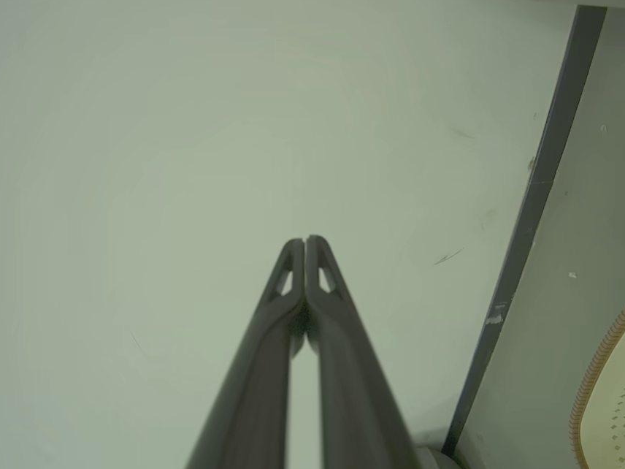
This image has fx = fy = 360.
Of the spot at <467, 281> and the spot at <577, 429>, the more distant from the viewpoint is the spot at <467, 281>.
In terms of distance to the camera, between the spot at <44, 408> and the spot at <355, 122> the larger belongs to the spot at <44, 408>.
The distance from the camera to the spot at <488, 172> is 61.7 centimetres.
